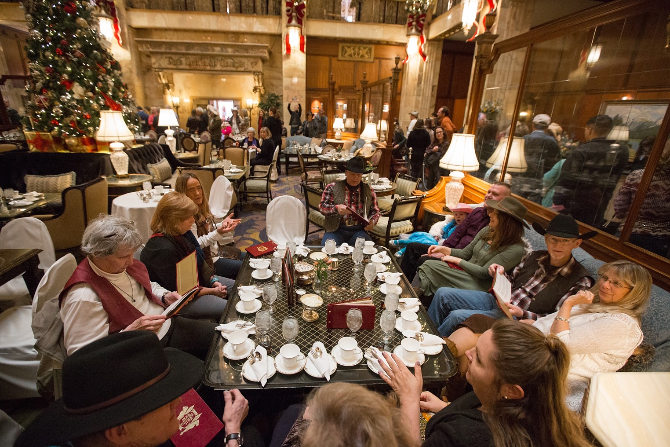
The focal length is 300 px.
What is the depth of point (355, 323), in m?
1.70
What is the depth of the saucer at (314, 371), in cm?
148.1
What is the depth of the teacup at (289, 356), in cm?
149.2
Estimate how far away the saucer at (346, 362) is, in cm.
156.5
